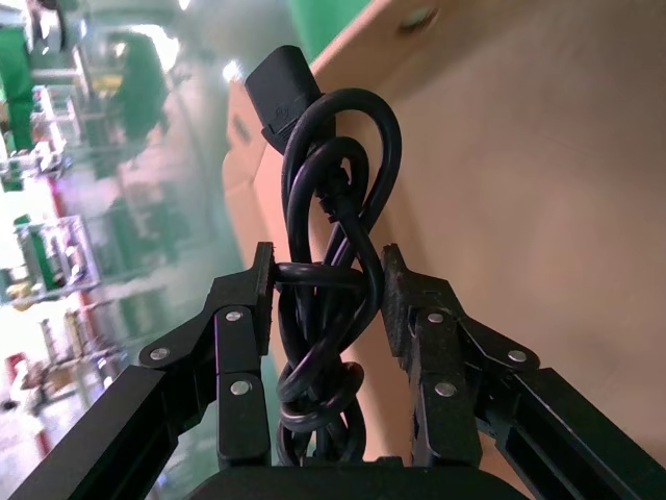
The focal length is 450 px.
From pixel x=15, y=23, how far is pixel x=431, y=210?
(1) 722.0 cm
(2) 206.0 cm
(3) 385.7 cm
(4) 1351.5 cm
(3)
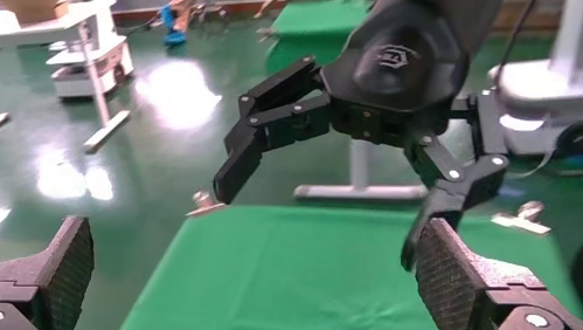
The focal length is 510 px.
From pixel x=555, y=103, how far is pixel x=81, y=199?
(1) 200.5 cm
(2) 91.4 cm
(1)
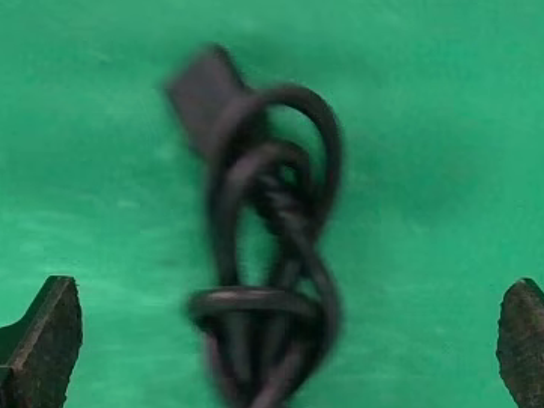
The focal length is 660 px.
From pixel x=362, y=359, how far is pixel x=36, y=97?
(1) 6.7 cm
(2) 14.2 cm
(2)
